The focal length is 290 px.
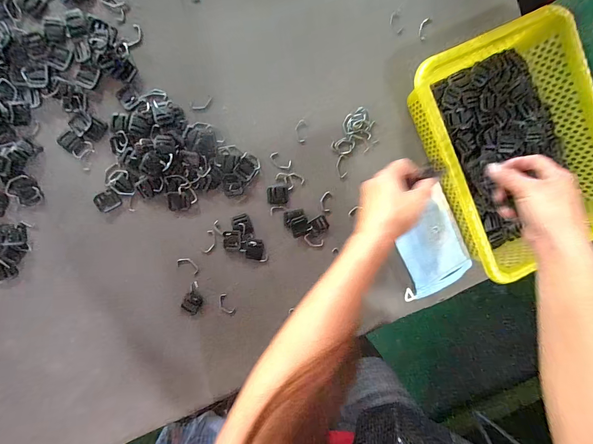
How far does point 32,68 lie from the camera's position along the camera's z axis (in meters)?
0.430

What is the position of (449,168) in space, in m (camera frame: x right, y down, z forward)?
(0.223, -0.077, 0.434)

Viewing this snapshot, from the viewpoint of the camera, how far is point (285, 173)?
48.8 cm

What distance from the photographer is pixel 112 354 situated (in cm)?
48.1

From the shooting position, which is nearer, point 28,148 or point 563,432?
point 563,432

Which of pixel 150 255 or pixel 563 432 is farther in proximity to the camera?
pixel 150 255

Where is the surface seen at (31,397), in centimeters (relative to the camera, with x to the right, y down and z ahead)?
(-44.9, 29.8, 48.1)

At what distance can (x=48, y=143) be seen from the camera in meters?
0.444

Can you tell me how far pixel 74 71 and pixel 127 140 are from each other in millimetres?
126

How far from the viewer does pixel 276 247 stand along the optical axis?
49.2 centimetres

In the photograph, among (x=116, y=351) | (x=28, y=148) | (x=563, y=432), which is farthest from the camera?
(x=116, y=351)

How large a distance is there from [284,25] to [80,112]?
13.81 inches

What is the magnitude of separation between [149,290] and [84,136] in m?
0.259

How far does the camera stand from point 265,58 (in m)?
0.481

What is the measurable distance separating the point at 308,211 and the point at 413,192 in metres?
0.206

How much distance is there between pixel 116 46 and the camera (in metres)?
0.446

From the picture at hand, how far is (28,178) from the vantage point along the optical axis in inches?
17.44

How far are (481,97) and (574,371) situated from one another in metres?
0.414

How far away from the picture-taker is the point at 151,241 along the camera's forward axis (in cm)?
46.8

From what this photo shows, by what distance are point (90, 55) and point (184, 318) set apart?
1.425 ft

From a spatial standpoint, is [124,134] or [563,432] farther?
[124,134]

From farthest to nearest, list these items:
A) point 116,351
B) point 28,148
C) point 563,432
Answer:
point 116,351, point 28,148, point 563,432

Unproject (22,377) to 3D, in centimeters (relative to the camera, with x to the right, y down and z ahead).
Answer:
(-46.0, 26.1, 47.8)
